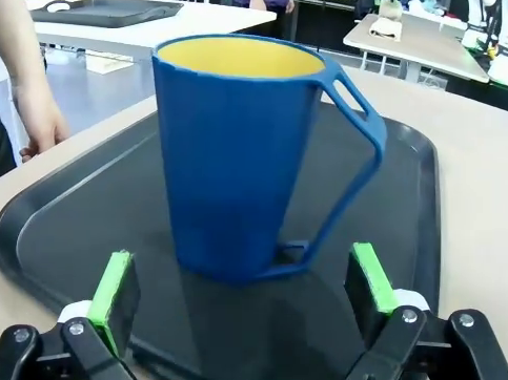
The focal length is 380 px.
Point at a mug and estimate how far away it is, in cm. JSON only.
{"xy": [238, 96], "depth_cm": 13.8}
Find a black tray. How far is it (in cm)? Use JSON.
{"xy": [203, 330], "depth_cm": 17.3}
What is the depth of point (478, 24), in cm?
191.9
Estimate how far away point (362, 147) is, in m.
0.36
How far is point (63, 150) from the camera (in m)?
0.32
